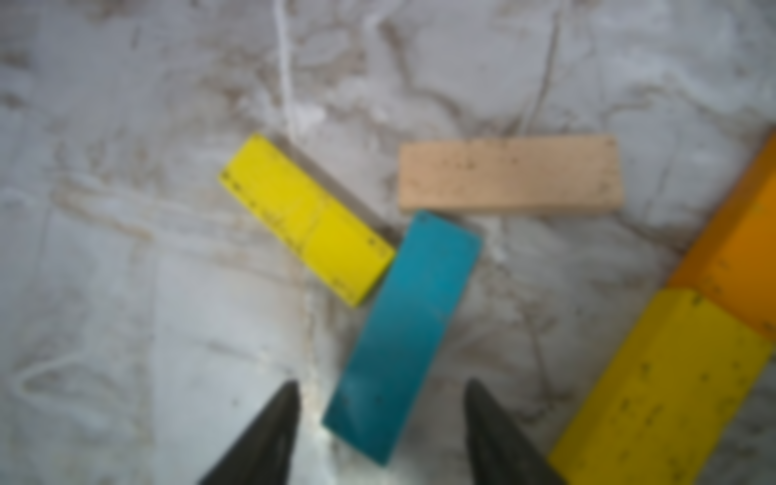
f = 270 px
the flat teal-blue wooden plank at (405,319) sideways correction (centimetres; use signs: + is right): 0.9
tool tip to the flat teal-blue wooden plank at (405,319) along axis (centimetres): 2.2
